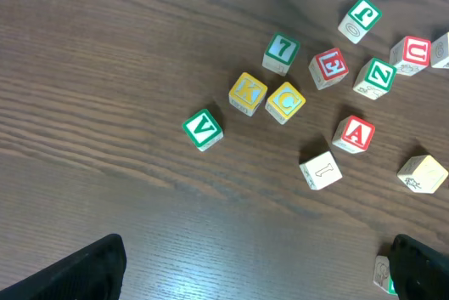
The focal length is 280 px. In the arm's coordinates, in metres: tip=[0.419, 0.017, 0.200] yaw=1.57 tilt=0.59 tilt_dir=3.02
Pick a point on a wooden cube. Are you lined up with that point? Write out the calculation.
Wooden cube: pixel (423, 174)
Going straight down, the gripper lands at: (237, 209)
Error right in the picture ≈ 0.192 m
Error up in the picture ≈ 0.039 m
Picture right, in the arm's axes = (cos(yaw), sin(yaw)) = (cos(1.57), sin(1.57)) = (0.001, 1.000)
Picture up, in the arm's axes = (-sin(yaw), cos(yaw)) = (-1.000, 0.001)
Move = error right × picture right + error up × picture up = 0.192 × (0.001, 1.000) + 0.039 × (-1.000, 0.001) = (-0.039, 0.192) m
New position = tip + move = (0.419, 0.017) + (-0.039, 0.192) = (0.380, 0.209) m
Length of the move = √((-0.039)² + 0.192²) = 0.196 m
Lined up (within 0.02 m)? 0.196 ≥ 0.02, so no
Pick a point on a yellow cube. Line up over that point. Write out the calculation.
Yellow cube: pixel (285, 101)
Going straight down, the gripper lands at: (237, 209)
Error right in the picture ≈ 0.046 m
Error up in the picture ≈ 0.111 m
Picture right, in the arm's axes = (cos(yaw), sin(yaw)) = (cos(1.57), sin(1.57)) = (0.001, 1.000)
Picture up, in the arm's axes = (-sin(yaw), cos(yaw)) = (-1.000, 0.001)
Move = error right × picture right + error up × picture up = 0.046 × (0.001, 1.000) + 0.111 × (-1.000, 0.001) = (-0.111, 0.046) m
New position = tip + move = (0.419, 0.017) + (-0.111, 0.046) = (0.308, 0.063) m
Length of the move = √((-0.111)² + 0.046²) = 0.120 m
Already lined up (within 0.02 m)? 0.120 ≥ 0.02, so no
